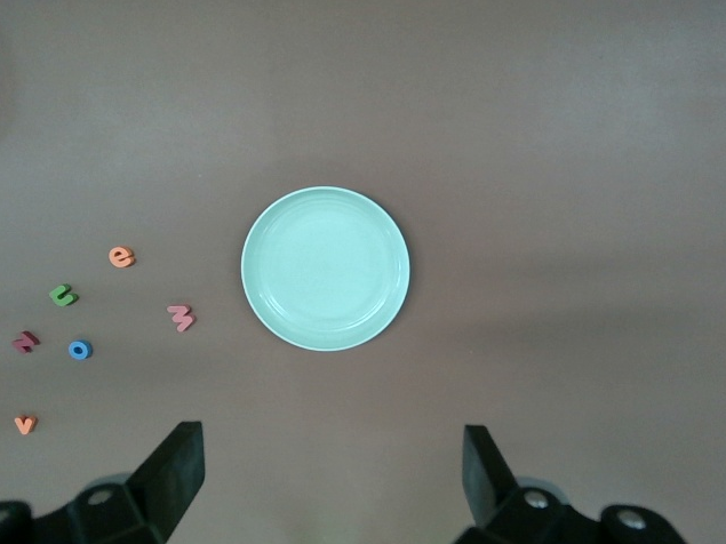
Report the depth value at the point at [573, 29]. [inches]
Estimated at 19.1 inches.
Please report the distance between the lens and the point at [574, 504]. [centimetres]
Estimated at 60.6 centimetres.
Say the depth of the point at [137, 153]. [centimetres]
It's 52.3 centimetres away.
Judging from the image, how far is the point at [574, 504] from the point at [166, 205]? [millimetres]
Roughly 673 millimetres.
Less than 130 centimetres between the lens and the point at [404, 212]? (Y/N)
Y.
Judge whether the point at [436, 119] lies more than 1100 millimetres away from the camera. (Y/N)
N.
